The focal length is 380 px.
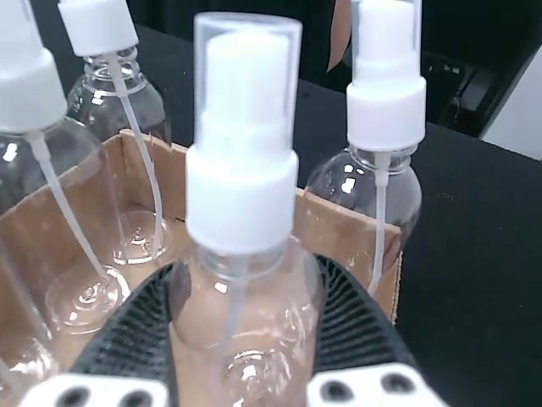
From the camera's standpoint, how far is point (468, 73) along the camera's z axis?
4.965 feet

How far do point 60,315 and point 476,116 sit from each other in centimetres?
161.8

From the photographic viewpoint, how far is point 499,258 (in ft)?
0.773

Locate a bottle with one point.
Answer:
(242,212)

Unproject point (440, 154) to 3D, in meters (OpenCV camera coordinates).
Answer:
(0.136, -0.034, 0.300)

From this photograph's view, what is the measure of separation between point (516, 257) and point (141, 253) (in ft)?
0.731

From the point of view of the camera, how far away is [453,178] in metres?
0.283

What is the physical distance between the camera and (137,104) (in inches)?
6.05

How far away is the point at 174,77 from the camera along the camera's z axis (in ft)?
1.066

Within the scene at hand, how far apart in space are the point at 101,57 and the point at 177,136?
0.134 meters

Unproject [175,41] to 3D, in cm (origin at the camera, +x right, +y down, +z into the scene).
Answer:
(-8.6, -15.0, 36.9)

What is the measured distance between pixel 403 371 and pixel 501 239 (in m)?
0.208

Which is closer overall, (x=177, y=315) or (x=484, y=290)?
(x=177, y=315)

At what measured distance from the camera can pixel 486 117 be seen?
144.9cm

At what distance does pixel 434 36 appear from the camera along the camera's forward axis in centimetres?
143.4

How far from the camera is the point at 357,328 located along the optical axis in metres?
0.092

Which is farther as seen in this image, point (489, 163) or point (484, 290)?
point (489, 163)

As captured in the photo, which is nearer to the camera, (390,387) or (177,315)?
(390,387)
